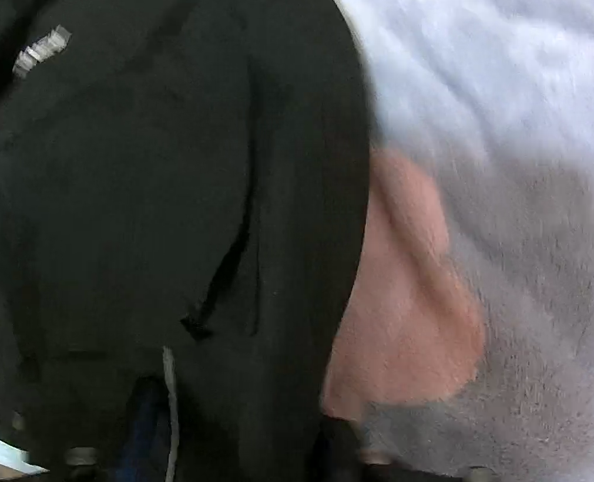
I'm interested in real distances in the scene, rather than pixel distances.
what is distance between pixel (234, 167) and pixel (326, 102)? I get 4.9 centimetres.
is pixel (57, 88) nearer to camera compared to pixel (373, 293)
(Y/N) N
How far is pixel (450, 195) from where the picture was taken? Looks like 13.6 centimetres.
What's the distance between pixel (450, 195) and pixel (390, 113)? Somewhere around 4.1 centimetres.
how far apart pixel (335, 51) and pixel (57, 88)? Around 18.4 centimetres, point to point.
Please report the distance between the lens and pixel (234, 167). That's 15.4 centimetres.
